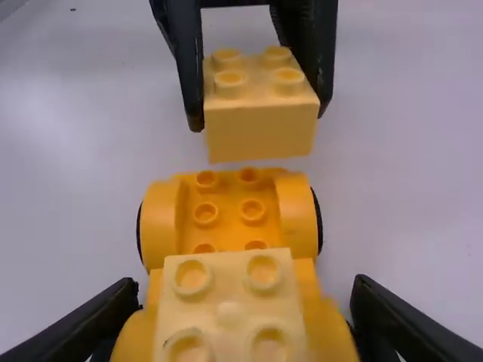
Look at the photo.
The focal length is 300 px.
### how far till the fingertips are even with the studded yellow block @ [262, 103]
0.5 inches

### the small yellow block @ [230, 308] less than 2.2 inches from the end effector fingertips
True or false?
true

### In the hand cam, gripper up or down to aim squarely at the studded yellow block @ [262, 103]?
up

